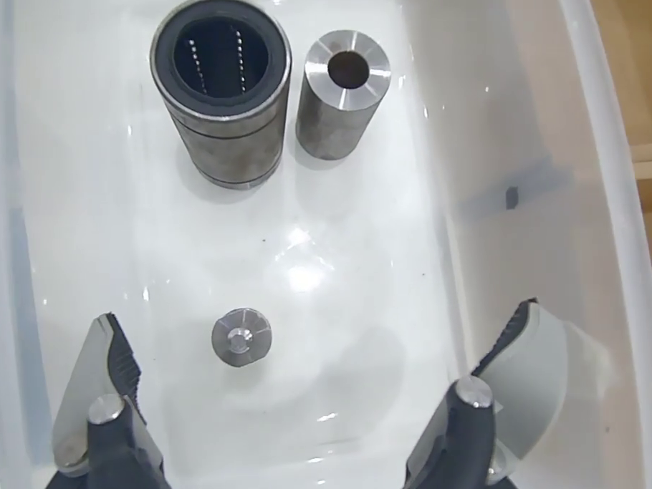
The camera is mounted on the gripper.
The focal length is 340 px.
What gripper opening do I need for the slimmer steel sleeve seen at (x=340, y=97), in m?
0.04
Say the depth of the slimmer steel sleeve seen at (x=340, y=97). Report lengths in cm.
15
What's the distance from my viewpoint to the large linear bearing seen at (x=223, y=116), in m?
0.12
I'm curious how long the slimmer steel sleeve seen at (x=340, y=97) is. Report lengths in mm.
60
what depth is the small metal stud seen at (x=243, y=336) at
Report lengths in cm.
14
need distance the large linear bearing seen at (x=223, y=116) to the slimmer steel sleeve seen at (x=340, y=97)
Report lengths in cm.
5
